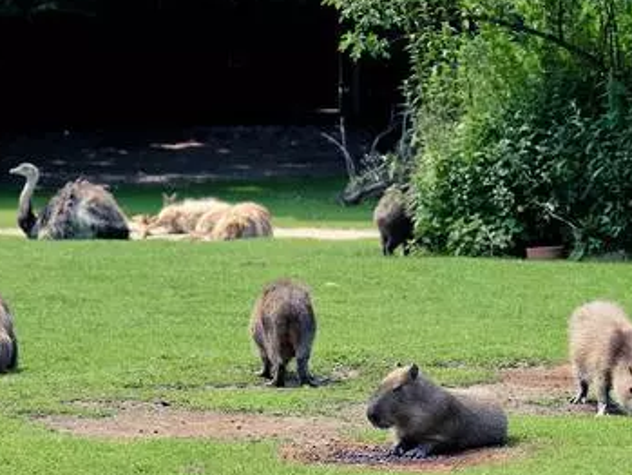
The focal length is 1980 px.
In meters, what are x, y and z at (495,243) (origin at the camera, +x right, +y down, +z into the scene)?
(2.08, 0.07, 22.90)

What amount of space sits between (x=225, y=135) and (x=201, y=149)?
1424mm

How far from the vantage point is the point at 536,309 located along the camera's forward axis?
17.5 meters

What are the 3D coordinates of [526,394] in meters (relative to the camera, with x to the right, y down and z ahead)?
(1.37, 1.02, 12.85)

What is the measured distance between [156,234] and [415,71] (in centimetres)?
482

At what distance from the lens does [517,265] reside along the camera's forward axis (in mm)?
21249

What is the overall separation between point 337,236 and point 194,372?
12999mm

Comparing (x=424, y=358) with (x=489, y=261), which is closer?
(x=424, y=358)

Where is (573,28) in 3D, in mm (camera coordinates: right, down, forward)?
(3094, -2519, 23713)

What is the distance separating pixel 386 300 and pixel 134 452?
26.1ft

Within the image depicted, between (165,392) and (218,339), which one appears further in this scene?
(218,339)

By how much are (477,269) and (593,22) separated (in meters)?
4.40

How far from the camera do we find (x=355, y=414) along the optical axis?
1197 centimetres

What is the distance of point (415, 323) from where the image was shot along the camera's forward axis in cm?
1657

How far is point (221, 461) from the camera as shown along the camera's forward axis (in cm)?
1032

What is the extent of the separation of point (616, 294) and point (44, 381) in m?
6.79

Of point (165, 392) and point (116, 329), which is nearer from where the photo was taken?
point (165, 392)

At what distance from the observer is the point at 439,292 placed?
62.0 feet

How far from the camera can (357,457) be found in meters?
10.5

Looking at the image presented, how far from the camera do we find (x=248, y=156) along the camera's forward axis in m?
42.6

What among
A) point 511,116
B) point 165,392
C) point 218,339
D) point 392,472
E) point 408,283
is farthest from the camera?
point 511,116

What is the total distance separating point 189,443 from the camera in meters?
10.9

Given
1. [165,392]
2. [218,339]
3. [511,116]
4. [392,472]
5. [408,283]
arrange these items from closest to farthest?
[392,472] < [165,392] < [218,339] < [408,283] < [511,116]
